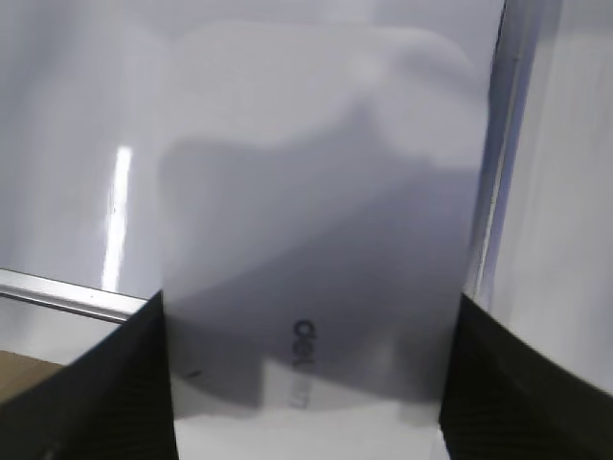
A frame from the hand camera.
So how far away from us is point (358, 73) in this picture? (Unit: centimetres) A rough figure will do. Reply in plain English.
Looks like 8 cm.

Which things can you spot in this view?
A whitish block with dark lettering, two dark gripper fingers, pale shiny surfaces, a metallic-looking strip and a brown patch in the corner.

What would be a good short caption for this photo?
Pale block between dark gripper fingers

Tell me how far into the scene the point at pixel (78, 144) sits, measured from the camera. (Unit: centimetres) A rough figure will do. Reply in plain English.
Roughly 31 cm.

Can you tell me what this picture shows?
A blurry, whitish block with faint dark lettering is seen up close between two dark gripper fingers, with pale, shiny surfaces behind it.

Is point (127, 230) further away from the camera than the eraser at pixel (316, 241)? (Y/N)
Y

